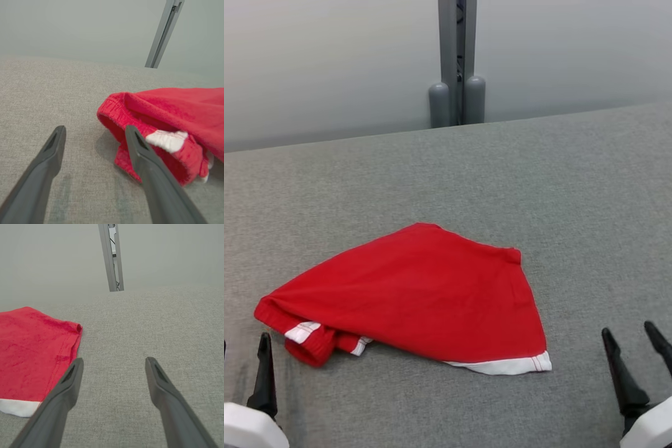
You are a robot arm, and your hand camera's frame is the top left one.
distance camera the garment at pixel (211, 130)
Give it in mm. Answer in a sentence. The z-distance from the camera to the garment at pixel (211, 130) is 135 millimetres.
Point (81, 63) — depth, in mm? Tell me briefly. Point (81, 63) has a depth from the camera of 340 millimetres.
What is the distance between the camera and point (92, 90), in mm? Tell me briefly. In camera coordinates, point (92, 90) has a depth of 252 millimetres.
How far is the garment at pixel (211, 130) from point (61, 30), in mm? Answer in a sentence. Measured point to point, the garment at pixel (211, 130) and point (61, 30) are 599 millimetres apart.
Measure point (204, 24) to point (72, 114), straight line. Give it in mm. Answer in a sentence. In the real scene, point (204, 24) and point (72, 114) are separated by 695 millimetres, point to point.
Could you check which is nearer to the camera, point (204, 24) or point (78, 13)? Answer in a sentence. From the camera's viewpoint, the closer of point (204, 24) and point (78, 13) is point (78, 13).
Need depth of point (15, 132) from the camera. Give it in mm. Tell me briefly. The scene depth at point (15, 132) is 161 millimetres.
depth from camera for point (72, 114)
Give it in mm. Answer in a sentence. Seen from the camera, point (72, 114) lies at a depth of 197 millimetres.
